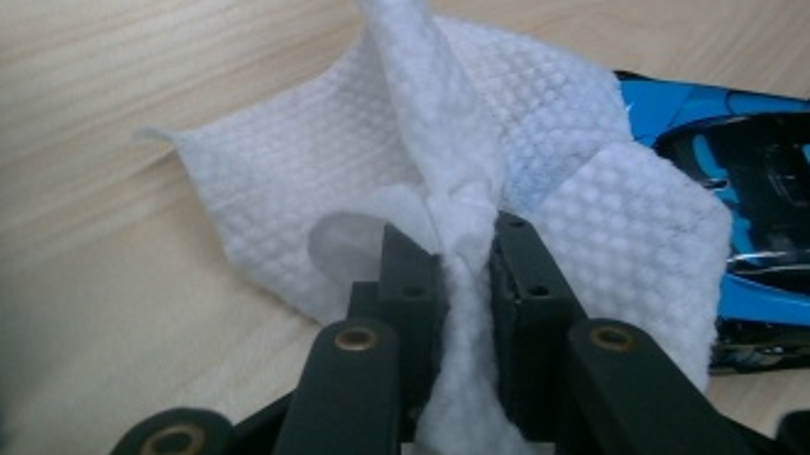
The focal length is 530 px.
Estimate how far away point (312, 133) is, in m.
0.116
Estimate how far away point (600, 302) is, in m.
0.089
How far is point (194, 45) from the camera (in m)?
0.139
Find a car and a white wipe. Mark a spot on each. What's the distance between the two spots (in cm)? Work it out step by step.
Car: pixel (808, 162), depth ≈ 10.8 cm
White wipe: pixel (458, 123), depth ≈ 9.9 cm
Difference across the image ≈ 7.3 cm
Depth difference = 10.8 - 9.9 = 0.9 cm
Total distance = √(difference across the image² + depth difference²) = √(7.3² + 0.9²) = 7.4 cm
